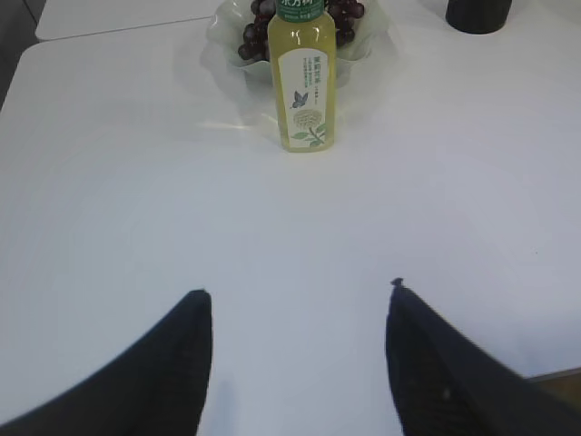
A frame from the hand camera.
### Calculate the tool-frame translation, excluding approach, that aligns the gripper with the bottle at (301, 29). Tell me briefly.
It's 0.5 cm right and 7.4 cm up.

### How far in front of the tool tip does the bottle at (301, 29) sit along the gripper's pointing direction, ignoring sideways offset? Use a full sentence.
Projected onto the approach axis, the distance from the fingertips to the bottle at (301, 29) comes to 30.7 cm.

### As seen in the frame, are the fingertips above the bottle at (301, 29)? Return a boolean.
False.

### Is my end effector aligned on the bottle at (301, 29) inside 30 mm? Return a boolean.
false

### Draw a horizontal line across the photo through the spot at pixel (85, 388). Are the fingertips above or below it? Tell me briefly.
The fingertips appear above the spot at pixel (85, 388) in the photo.

